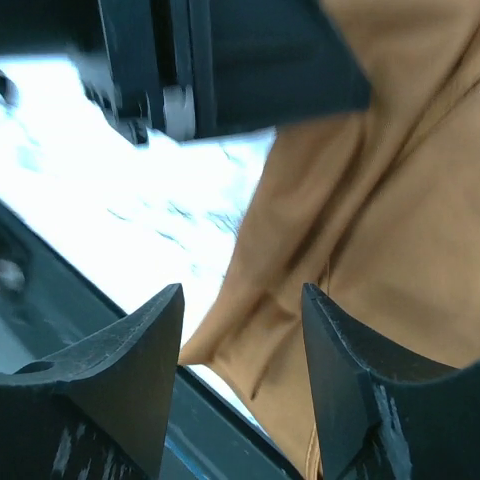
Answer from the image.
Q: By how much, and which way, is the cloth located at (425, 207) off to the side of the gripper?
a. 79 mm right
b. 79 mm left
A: a.
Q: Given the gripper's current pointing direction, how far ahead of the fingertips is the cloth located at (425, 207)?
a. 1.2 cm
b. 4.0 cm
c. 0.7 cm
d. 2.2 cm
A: b.
